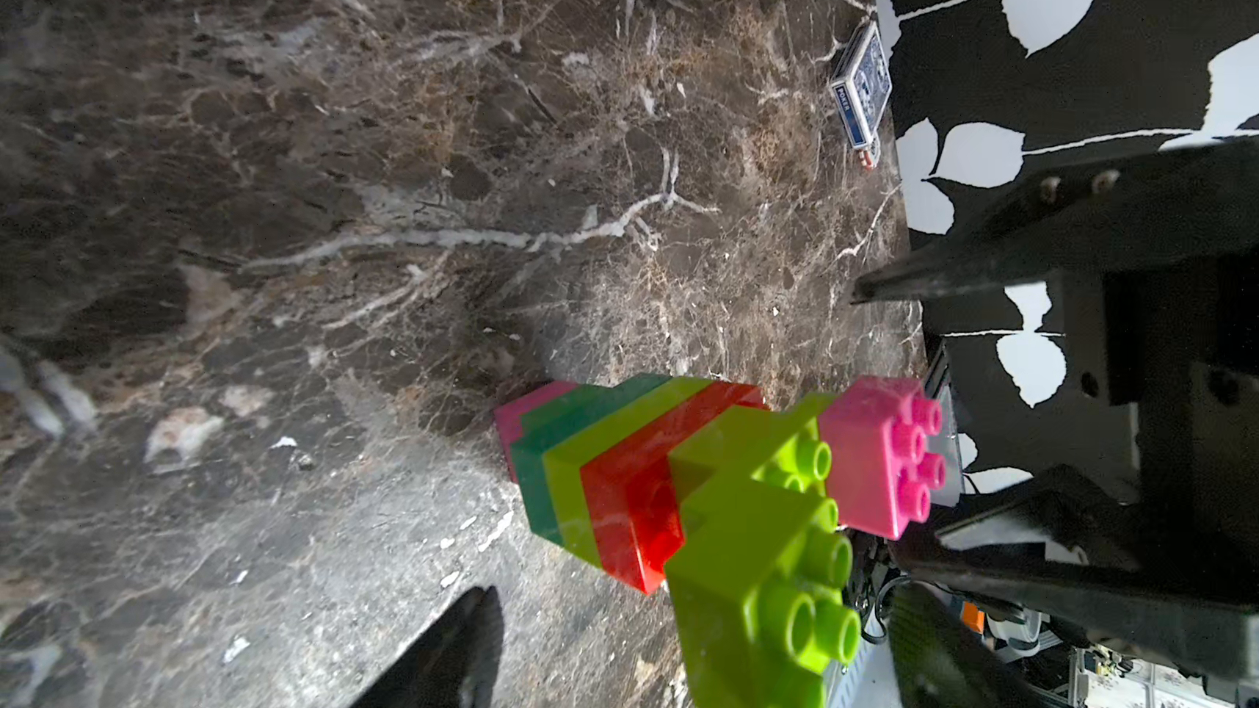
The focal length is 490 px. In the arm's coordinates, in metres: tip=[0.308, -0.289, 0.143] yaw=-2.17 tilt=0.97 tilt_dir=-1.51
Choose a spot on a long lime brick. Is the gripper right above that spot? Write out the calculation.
Long lime brick: at (564, 459)
Spot straight below the gripper: (688, 605)
Offset right in the image ~ 0.013 m, after correcting for the viewing angle (in raw pixels, the point is left of the landing spot)
Offset up in the image ~ 0.018 m
Image right, in the arm's axes = (cos(yaw), sin(yaw)) = (cos(-2.17), sin(-2.17)) = (-0.564, -0.826)
Image up, in the arm's axes = (-sin(yaw), cos(yaw)) = (0.826, -0.564)
Move = offset right * image right + offset up * image up = 0.013 * (-0.564, -0.826) + 0.018 * (0.826, -0.564) = (0.008, -0.021) m
Goal = tip + move = (0.308, -0.289) + (0.008, -0.021) = (0.316, -0.310) m
Length of the move = sqrt(0.008**2 + (-0.021)**2) = 0.022 m
Lined up (within 0.02 m)? 0.022 >= 0.02, so no
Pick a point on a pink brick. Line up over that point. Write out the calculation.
Pink brick: at (878, 422)
Spot straight below the gripper: (688, 605)
Offset right in the image ~ 0.055 m
Offset up in the image ~ 0.029 m
Image right, in the arm's axes = (cos(yaw), sin(yaw)) = (cos(-2.17), sin(-2.17)) = (-0.564, -0.826)
Image up, in the arm's axes = (-sin(yaw), cos(yaw)) = (0.826, -0.564)
Move = offset right * image right + offset up * image up = 0.055 * (-0.564, -0.826) + 0.029 * (0.826, -0.564) = (-0.007, -0.062) m
Goal = tip + move = (0.308, -0.289) + (-0.007, -0.062) = (0.301, -0.351) m
Length of the move = sqrt((-0.007)**2 + (-0.062)**2) = 0.062 m
Already lined up (within 0.02 m)? 0.062 >= 0.02, so no
